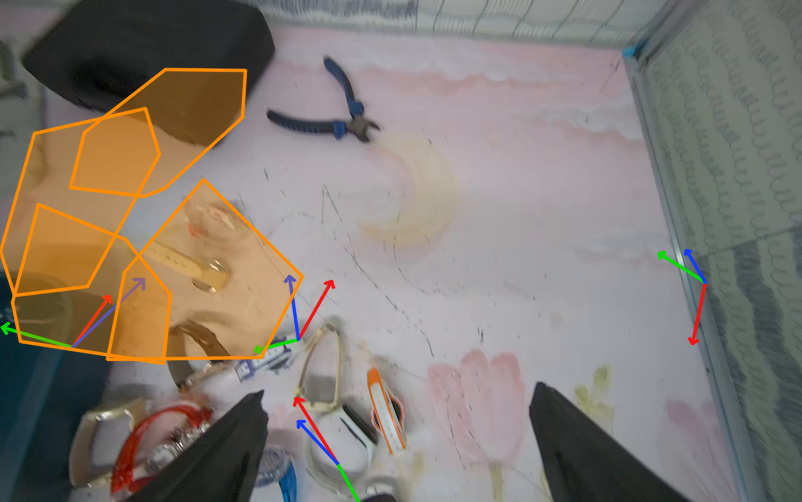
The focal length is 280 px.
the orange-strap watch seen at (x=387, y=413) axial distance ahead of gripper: 10.2 centimeters.
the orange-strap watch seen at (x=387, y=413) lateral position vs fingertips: Left: 1.0 centimeters.
